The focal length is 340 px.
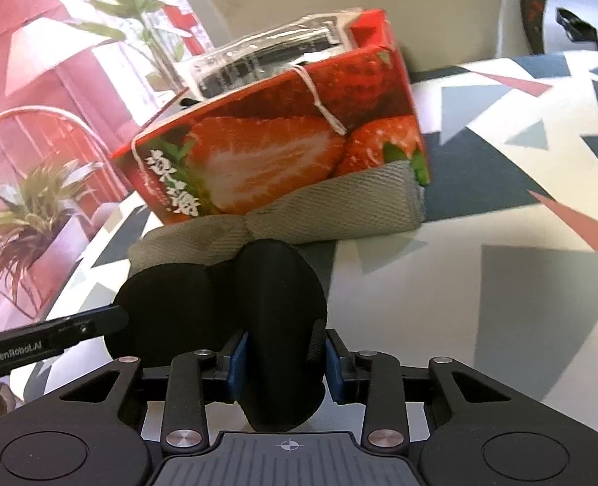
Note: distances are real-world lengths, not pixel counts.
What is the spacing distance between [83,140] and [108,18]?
1.042 feet

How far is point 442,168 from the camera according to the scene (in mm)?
289

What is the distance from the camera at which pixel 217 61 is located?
16.15 inches

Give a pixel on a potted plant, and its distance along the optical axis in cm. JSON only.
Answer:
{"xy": [25, 221], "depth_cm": 44.0}

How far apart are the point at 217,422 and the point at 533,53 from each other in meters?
1.814

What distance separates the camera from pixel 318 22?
1.166 feet

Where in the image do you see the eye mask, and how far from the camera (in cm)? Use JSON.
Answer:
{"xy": [273, 285], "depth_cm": 14.0}

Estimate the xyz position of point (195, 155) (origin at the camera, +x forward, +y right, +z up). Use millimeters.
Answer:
(306, -97, 83)

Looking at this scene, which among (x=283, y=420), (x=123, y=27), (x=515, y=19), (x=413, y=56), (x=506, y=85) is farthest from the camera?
(x=515, y=19)

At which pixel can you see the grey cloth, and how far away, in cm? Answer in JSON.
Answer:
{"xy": [338, 198], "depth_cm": 26.3}

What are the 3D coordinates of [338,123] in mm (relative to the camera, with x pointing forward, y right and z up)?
(246, 30, 90)

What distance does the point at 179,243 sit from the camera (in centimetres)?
32.8

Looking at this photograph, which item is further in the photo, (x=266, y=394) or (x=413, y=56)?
(x=413, y=56)

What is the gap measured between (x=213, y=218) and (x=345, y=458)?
0.975ft

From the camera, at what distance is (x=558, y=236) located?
7.38 inches

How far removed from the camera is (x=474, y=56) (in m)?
0.460

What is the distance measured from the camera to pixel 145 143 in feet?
1.000

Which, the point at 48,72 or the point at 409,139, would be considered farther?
the point at 48,72

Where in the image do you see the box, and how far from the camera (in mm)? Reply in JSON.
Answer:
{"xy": [278, 143], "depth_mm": 280}

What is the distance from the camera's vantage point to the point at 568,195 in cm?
20.4

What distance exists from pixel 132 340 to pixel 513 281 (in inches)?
9.91
